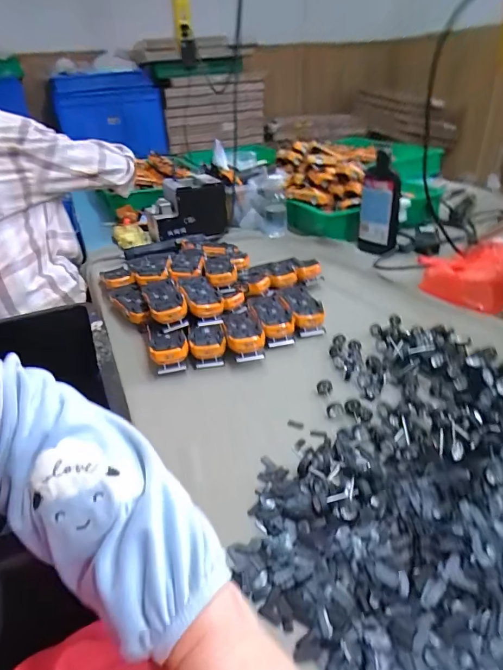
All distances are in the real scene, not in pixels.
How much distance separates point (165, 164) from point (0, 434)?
130.1 cm

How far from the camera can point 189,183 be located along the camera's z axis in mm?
1006

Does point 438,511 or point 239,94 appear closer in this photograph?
point 438,511

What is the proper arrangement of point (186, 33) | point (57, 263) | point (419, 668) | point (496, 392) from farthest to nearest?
1. point (186, 33)
2. point (57, 263)
3. point (496, 392)
4. point (419, 668)

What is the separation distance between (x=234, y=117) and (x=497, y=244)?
1.98 metres

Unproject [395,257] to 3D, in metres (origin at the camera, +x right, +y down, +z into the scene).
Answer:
(0.311, -0.169, 0.888)

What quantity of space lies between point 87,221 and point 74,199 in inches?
2.92

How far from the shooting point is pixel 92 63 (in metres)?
1.83

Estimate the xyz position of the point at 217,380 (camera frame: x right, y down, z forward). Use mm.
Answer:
(-49, 65, 589)

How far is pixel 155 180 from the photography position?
1.43 meters

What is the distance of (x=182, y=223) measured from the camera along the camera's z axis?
0.98m

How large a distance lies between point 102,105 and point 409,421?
217.2cm

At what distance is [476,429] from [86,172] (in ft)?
3.07

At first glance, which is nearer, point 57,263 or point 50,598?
point 50,598

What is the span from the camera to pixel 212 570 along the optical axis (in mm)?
253

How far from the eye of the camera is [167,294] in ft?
2.14

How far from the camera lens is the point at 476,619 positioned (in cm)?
29.7

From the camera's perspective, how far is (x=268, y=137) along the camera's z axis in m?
2.52

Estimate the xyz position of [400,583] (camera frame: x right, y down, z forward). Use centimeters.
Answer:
(11.7, 19.6, 32.3)

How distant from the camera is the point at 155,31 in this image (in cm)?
161.0

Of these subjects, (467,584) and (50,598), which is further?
(50,598)

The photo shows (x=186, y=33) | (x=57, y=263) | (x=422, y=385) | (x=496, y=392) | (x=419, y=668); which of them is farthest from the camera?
(x=186, y=33)

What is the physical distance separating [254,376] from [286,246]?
498 millimetres
